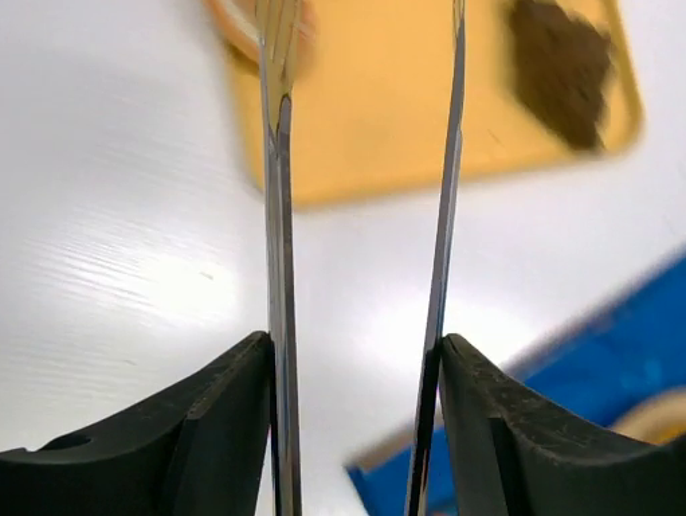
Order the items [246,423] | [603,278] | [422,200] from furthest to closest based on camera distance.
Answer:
1. [603,278]
2. [422,200]
3. [246,423]

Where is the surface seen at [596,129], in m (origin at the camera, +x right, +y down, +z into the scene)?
(0.184, -0.093, 0.372)

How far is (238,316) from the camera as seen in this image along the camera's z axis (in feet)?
1.06

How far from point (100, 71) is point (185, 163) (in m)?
0.07

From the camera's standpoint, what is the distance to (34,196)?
1.015 feet

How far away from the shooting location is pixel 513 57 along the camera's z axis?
0.39 m

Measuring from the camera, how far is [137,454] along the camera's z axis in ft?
0.23

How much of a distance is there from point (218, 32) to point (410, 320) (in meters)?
0.22

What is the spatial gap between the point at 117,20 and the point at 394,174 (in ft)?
0.63

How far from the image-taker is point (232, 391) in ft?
0.36

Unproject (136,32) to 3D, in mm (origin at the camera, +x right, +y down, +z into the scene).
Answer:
(-125, -136, 334)

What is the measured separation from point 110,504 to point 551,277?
1.180ft

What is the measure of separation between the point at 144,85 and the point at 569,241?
307 millimetres

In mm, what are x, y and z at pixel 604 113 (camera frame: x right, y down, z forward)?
(191, -105, 375)

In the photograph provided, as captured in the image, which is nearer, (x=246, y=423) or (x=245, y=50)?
(x=246, y=423)

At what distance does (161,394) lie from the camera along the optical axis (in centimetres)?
10.2

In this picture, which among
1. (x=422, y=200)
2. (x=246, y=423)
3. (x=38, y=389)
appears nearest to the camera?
(x=246, y=423)

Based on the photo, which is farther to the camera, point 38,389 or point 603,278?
point 603,278

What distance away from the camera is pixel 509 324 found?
0.36m

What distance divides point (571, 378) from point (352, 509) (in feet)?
0.58

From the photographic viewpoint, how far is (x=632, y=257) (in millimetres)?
391

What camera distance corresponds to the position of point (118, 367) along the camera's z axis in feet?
1.00

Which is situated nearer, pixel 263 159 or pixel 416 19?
pixel 263 159
